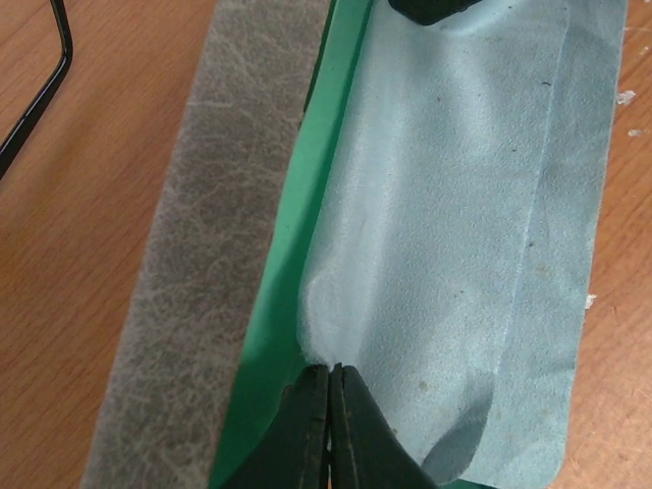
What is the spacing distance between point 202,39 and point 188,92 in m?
0.02

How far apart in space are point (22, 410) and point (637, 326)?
20.3 cm

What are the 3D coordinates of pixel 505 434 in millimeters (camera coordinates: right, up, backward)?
(47, -48, -101)

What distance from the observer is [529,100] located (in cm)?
11.5

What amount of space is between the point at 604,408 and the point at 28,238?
0.20 metres

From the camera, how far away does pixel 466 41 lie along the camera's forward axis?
11.5 centimetres

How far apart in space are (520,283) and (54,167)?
16.9 centimetres

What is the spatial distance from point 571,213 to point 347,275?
6.4cm

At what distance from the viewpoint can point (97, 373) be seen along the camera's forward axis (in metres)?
0.14

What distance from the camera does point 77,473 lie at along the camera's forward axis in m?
0.13

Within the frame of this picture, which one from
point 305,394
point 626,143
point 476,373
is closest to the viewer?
point 305,394

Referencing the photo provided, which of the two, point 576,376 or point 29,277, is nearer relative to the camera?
point 576,376

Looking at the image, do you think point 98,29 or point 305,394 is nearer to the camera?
point 305,394

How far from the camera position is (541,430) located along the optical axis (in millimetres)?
107

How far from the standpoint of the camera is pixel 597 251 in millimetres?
121

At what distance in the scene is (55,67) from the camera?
162 mm

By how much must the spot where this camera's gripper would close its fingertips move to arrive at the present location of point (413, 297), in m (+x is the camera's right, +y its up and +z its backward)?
(0.022, 0.021, -0.008)

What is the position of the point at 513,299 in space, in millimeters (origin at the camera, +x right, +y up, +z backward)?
(50, -14, -103)

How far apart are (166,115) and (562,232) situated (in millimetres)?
140

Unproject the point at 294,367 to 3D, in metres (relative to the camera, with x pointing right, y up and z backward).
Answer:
(-0.008, -0.034, -0.111)

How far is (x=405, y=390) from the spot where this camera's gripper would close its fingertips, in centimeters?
2.0

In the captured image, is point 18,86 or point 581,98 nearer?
point 581,98

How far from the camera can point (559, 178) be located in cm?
10.8

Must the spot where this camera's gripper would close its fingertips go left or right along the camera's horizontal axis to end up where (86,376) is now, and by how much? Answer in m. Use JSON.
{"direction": "left", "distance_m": 0.084}

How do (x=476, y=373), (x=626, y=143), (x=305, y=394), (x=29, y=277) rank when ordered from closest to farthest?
(x=305, y=394) → (x=476, y=373) → (x=626, y=143) → (x=29, y=277)

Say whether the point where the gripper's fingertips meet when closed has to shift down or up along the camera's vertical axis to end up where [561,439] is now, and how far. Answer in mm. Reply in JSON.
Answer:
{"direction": "down", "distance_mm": 20}

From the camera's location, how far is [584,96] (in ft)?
0.37
